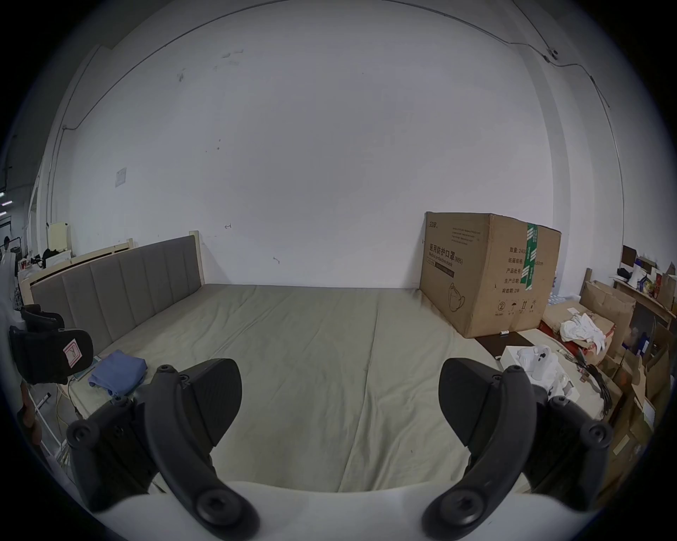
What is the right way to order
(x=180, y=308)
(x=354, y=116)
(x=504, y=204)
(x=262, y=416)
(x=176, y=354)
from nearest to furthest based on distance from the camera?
(x=262, y=416), (x=176, y=354), (x=180, y=308), (x=354, y=116), (x=504, y=204)

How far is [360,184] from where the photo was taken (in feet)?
3.593

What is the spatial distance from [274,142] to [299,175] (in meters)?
0.278

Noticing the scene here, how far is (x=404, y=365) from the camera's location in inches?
21.98

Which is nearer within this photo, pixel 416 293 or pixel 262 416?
pixel 262 416

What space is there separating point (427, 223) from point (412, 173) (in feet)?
1.057

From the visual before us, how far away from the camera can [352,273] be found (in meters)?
1.238

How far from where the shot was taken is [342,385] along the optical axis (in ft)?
1.597

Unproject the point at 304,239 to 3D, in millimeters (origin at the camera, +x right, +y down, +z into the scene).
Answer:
(-201, -187, 1184)

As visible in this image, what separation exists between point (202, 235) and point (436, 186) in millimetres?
1578

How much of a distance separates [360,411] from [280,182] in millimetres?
1177

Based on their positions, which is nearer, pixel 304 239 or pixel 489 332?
pixel 489 332

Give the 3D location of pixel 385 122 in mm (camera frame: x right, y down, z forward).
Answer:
(284, -903, 977)

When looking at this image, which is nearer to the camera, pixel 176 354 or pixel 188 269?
pixel 176 354

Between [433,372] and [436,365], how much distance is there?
41 mm

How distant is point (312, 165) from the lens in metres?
1.064

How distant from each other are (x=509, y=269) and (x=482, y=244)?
0.165 meters

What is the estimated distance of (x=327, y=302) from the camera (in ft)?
3.340

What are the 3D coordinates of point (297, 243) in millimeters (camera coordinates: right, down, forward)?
(-250, -165, 1190)

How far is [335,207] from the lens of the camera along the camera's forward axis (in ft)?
3.721

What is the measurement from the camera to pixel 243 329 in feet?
2.385

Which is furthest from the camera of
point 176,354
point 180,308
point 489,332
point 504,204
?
point 504,204

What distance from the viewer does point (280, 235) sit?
117.8cm
